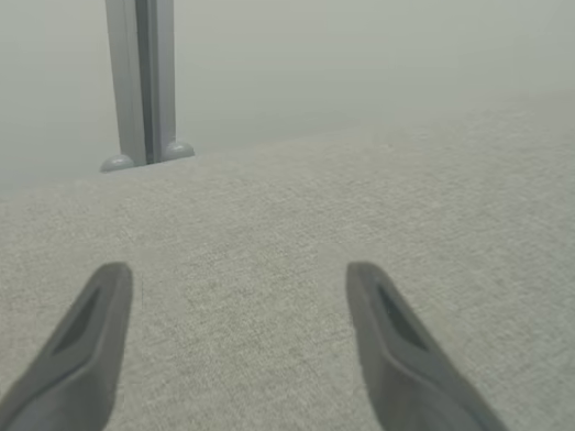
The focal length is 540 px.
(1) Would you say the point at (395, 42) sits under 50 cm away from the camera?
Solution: Nope.
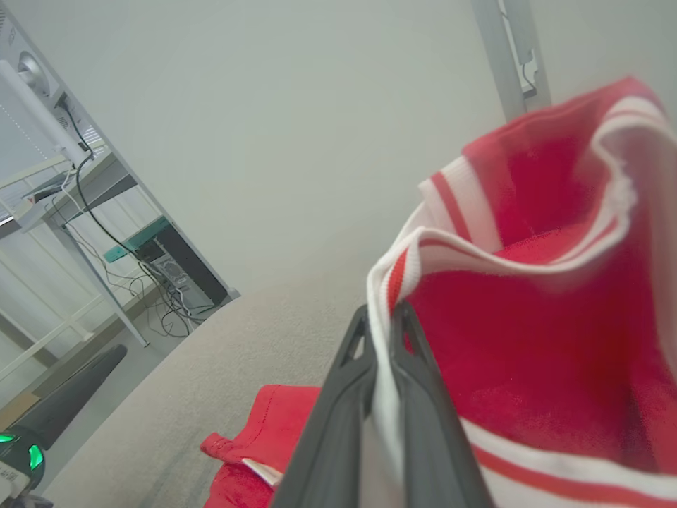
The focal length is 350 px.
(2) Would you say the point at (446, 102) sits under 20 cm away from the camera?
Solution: Nope.
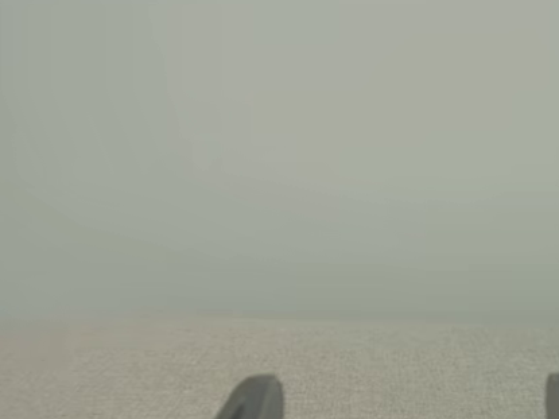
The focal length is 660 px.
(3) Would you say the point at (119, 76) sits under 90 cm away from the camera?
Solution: Yep.
